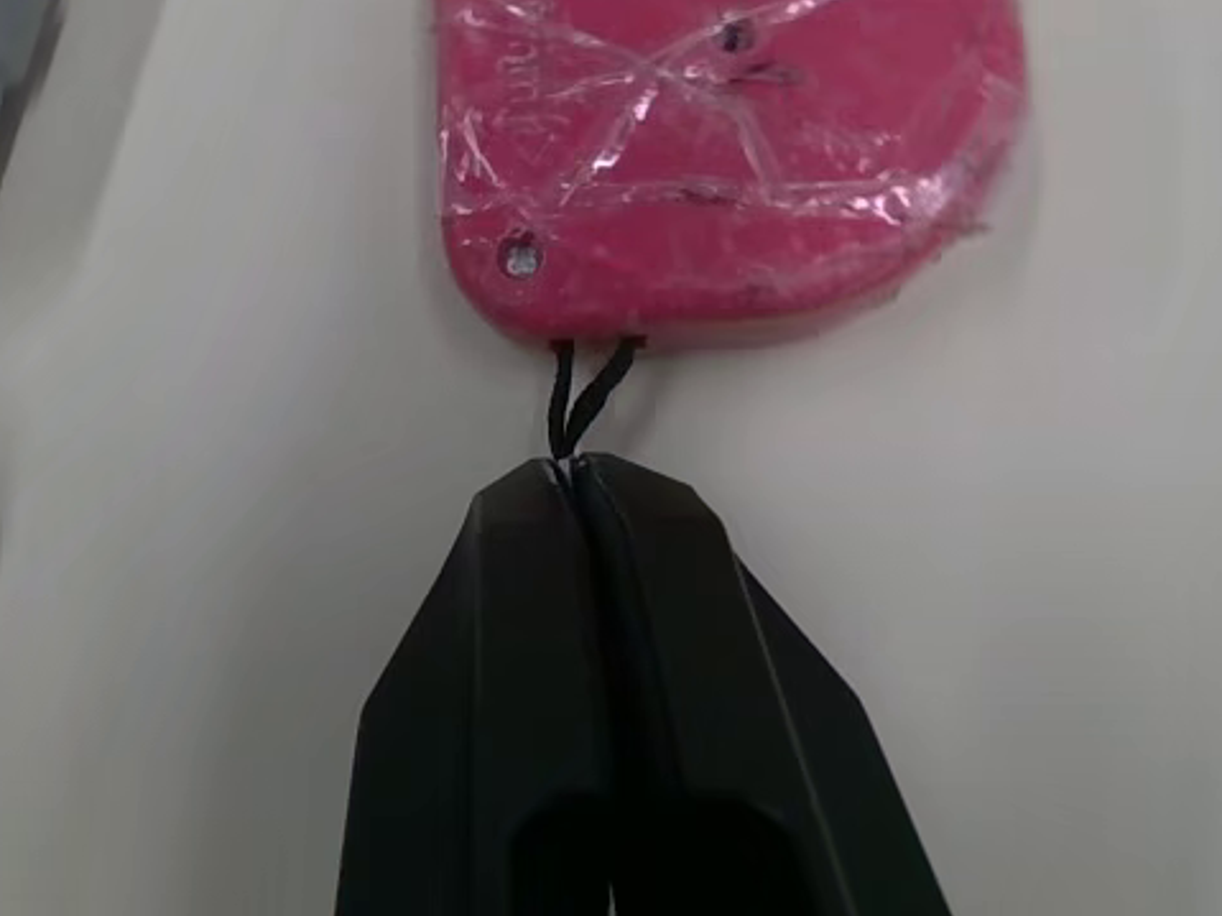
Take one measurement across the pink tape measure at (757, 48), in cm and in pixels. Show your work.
Real span ≈ 5.8 cm
Endpoints: (440, 87), (1020, 16)
Span in pixels = √((1020 - 440)² + (87 - 16)²) = 584 px
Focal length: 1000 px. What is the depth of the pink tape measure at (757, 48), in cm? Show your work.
Distance from the camera = focal length · real span / span in pixels = 1000 · 5.8 / 584 = 9.9 cm
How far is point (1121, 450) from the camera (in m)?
0.10
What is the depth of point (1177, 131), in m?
0.11
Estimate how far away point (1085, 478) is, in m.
0.10
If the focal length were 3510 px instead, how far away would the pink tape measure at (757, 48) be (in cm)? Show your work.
Distance from the camera = focal length · real span / span in pixels = 3510 · 5.8 / 584 = 34.9 cm
